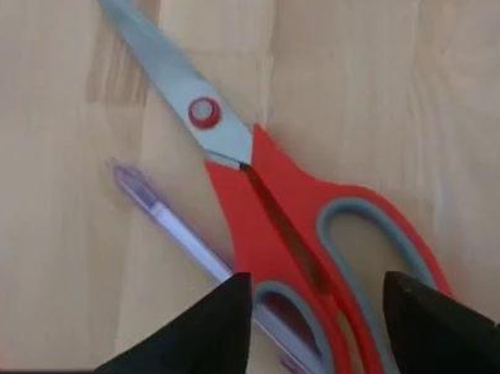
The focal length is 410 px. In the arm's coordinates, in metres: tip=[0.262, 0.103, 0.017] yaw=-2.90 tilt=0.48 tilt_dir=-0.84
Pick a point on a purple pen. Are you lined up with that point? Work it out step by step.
Purple pen: pixel (176, 235)
Going straight down, the gripper lands at: (327, 279)
Offset right in the image ~ -0.056 m
Offset up in the image ~ 0.014 m
Image right, in the arm's axes = (cos(yaw), sin(yaw)) = (cos(-2.90), sin(-2.90)) = (-0.971, -0.239)
Image up, in the arm's axes = (-sin(yaw), cos(yaw)) = (0.239, -0.971)
Move = offset right * image right + offset up * image up = -0.056 * (-0.971, -0.239) + 0.014 * (0.239, -0.971) = (0.058, 0.000) m
Goal = tip + move = (0.262, 0.103) + (0.058, 0.000) = (0.320, 0.103) m
Distance to move = sqrt(0.058**2 + 0.000**2) = 0.058 m
Lined up (within 0.02 m)? 0.058 >= 0.02, so no
